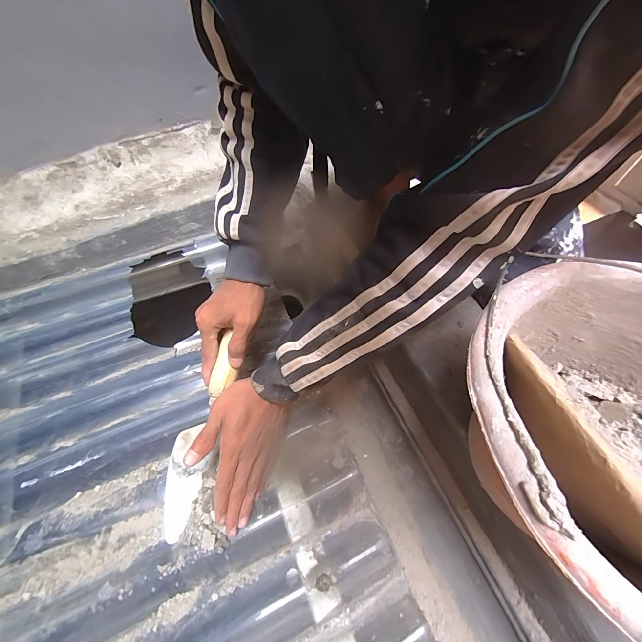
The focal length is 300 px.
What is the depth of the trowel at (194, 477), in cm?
36.2
